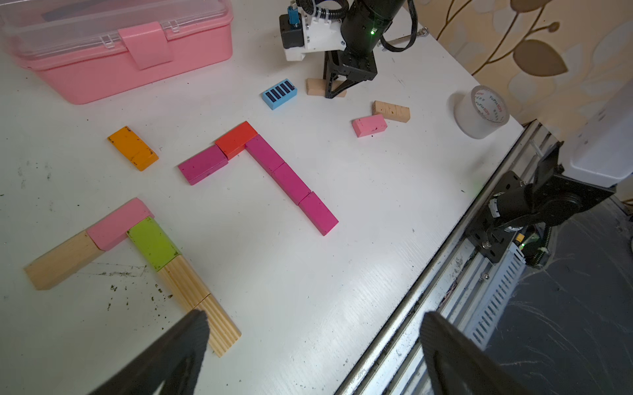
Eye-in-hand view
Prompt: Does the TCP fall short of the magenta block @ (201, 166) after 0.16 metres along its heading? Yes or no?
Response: Yes.

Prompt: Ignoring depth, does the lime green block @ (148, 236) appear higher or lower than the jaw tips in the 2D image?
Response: The lime green block @ (148, 236) is higher in the 2D image.

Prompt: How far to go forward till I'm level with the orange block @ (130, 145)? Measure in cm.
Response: 23.0 centimetres.

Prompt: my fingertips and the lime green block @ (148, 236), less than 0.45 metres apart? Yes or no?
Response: Yes.

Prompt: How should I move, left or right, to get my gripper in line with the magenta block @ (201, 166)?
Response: Left, that's it.

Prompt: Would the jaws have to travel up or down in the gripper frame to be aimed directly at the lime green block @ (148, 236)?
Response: Move down.

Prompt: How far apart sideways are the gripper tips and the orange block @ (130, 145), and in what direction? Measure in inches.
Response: I'd say 9.8 inches to the left.

